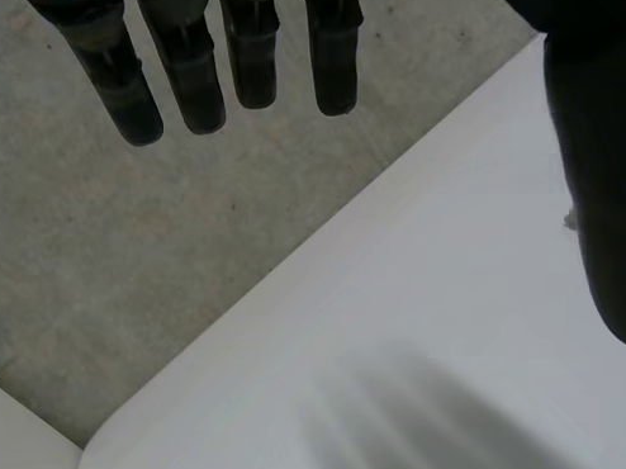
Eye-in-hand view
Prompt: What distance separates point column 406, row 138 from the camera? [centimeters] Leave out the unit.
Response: 73.5

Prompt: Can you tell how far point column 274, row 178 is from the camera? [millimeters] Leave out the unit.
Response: 690

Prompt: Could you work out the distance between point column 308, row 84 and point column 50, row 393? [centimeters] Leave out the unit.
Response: 52.6

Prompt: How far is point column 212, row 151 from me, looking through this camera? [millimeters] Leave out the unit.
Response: 663

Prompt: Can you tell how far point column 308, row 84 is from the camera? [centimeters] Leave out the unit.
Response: 68.6

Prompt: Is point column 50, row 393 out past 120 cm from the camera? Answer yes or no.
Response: no

